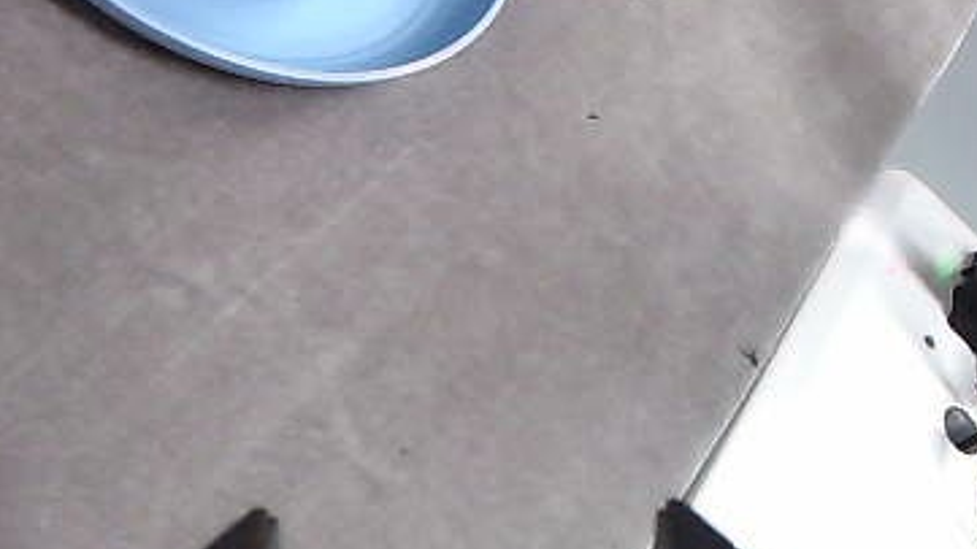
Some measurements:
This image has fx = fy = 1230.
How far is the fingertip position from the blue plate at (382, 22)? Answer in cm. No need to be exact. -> 32 cm
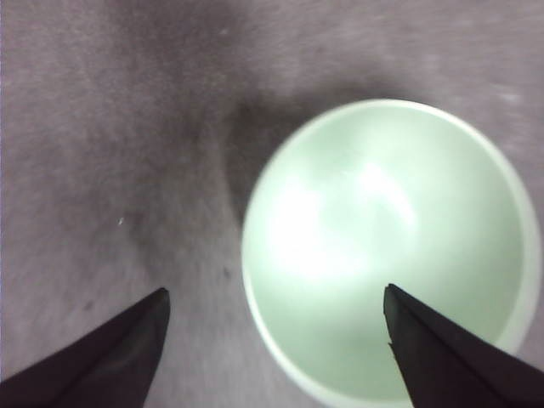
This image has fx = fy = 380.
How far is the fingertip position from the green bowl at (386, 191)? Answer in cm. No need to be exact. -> 12 cm
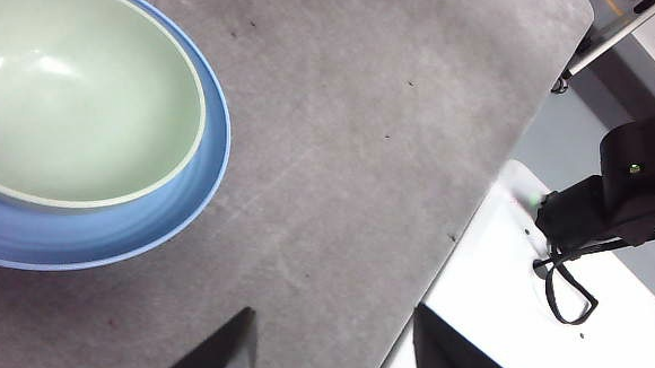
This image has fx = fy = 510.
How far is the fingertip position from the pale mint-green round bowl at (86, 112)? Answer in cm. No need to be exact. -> 24 cm
